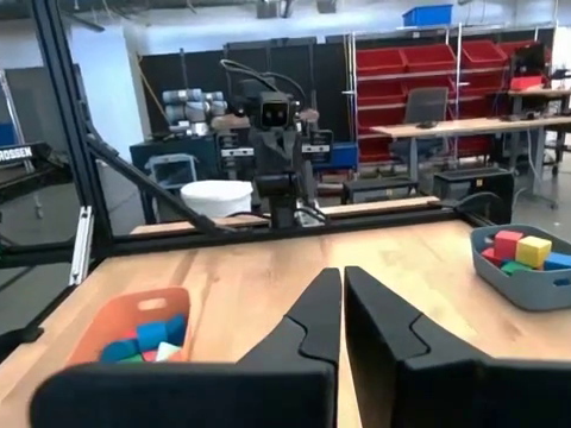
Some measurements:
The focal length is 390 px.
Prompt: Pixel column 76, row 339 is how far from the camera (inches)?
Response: 19.7

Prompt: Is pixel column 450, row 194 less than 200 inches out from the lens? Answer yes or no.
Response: yes

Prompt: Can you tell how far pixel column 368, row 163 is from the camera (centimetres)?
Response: 394.6

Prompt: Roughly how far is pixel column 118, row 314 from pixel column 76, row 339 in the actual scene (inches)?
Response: 3.4

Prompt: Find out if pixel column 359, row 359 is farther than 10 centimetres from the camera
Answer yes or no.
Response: no

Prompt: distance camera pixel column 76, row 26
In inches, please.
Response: 170.0

